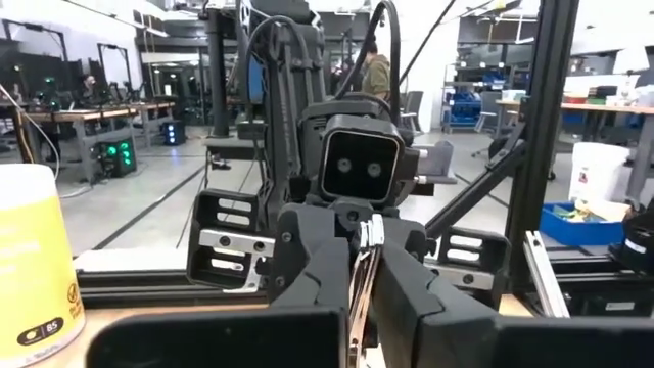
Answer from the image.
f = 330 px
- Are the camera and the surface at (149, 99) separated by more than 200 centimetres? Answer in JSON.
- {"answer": true}
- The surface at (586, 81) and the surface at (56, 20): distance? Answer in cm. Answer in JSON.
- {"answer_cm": 643.8}
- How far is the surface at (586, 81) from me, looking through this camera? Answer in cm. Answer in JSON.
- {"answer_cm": 356.0}
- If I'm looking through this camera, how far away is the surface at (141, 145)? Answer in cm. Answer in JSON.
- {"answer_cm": 526.4}
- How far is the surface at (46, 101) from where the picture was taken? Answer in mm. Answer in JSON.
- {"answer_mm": 3681}
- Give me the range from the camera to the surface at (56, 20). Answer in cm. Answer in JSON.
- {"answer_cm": 424.5}
